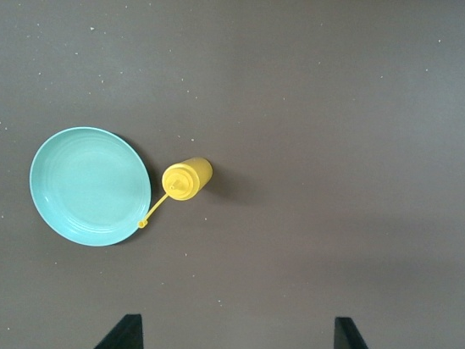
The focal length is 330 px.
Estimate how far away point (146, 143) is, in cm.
54.4
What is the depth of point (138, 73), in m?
0.520
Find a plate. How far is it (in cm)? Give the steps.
Pixel: (88, 177)
Edges: (34, 158), (145, 214)
Apparent span = √((145 - 34)² + (214 - 158)²) = 124 px
Physical span ≈ 19.6 cm
Depth = focal length · physical span / apparent span = 330 · 19.6 / 124 = 52.2 cm
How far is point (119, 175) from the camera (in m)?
0.549
